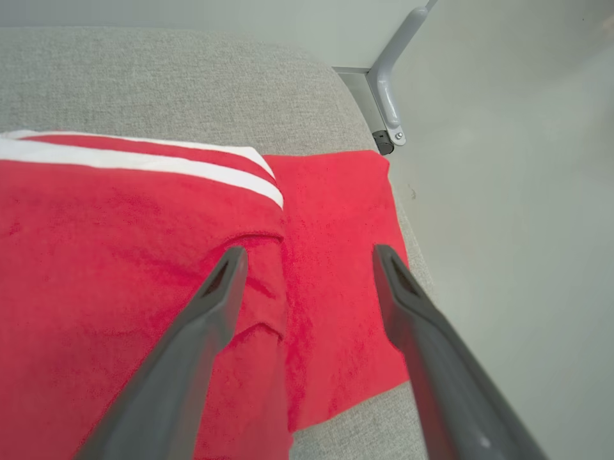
What's the range from the camera to point (300, 283)?
Point (300, 283) sits about 198 millimeters away.

Does point (311, 369) lie beyond 100 millimeters of the camera? Reply YES or NO.
YES

how far between point (307, 229) and point (300, 283)
Close to 38 millimeters.

How far is point (307, 229) from me, looking through this camera?
It's roughly 214 millimeters from the lens.

What's the camera's distance to point (283, 101)?
Roughly 259 millimeters from the viewpoint.

For this image, is point (334, 261) less than 400 millimeters away from the camera? Reply YES or NO.
YES

Guess how far point (130, 103) is from the lens.
Its depth is about 206 millimeters.

How far does point (375, 360) lie from the point of view of this shot?
I'd estimate 205 millimeters.

